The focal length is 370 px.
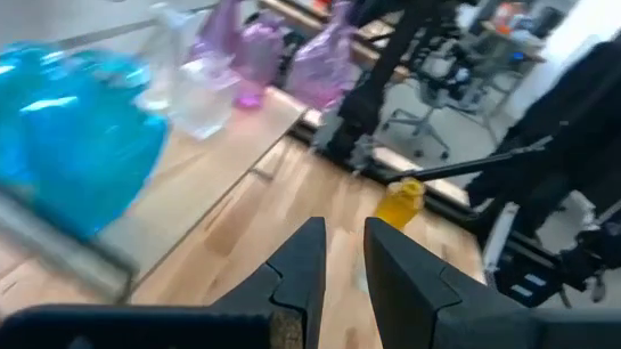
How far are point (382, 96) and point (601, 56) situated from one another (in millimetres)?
1307

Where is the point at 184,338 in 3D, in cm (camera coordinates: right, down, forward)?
(-1.2, 1.5, 3.5)

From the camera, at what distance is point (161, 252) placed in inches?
11.54

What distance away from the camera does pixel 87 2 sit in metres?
2.76

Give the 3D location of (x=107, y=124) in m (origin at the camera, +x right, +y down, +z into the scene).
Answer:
(-0.127, -0.031, 0.231)

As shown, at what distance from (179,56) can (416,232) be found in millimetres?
548

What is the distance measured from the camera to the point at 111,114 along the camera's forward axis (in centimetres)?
23.1

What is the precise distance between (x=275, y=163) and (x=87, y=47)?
2.24m

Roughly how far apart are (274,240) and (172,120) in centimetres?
23.5

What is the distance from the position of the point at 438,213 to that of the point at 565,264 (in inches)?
12.56

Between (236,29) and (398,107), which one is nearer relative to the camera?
(236,29)

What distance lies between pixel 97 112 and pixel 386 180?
0.66m

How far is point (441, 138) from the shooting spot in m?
3.67

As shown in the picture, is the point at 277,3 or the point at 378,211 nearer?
the point at 378,211

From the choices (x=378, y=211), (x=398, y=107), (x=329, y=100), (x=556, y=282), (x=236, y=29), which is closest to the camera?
(x=329, y=100)

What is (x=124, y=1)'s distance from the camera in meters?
3.04

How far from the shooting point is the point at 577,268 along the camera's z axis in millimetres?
814

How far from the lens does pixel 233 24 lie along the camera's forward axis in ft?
1.65

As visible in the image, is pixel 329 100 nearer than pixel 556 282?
Yes

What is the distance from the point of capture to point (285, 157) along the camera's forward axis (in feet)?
2.44

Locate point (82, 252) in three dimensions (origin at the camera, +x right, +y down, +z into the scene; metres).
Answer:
(-0.162, 0.055, 0.263)

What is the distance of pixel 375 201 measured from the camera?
764 millimetres

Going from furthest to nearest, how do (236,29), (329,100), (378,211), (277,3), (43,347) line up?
(277,3), (378,211), (236,29), (329,100), (43,347)
